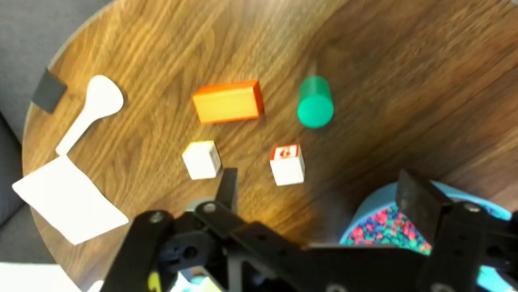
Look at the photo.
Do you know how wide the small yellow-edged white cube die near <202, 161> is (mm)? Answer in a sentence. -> Measured across, the small yellow-edged white cube die near <202, 161> comes to 38 mm.
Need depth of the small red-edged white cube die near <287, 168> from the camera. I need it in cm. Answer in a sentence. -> The camera is separated from the small red-edged white cube die near <287, 168> by 30.3 cm.
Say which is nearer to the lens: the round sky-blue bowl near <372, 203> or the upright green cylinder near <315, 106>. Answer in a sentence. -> Looking at the round sky-blue bowl near <372, 203> and the upright green cylinder near <315, 106>, what sits nearer the lens is the upright green cylinder.
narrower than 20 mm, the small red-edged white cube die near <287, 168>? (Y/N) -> N
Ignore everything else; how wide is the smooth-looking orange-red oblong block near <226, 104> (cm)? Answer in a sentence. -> The width across the smooth-looking orange-red oblong block near <226, 104> works out to 3.9 cm.
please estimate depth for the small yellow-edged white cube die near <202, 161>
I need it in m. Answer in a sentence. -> The small yellow-edged white cube die near <202, 161> lies at roughly 0.316 m from the camera.
